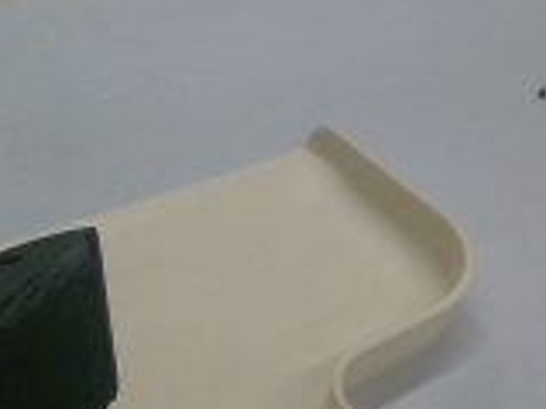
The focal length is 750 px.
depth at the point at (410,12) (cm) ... 41.5
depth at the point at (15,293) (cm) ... 7.7
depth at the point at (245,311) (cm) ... 22.1
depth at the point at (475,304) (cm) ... 22.9
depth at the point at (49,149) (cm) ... 28.4
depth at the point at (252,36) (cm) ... 37.3
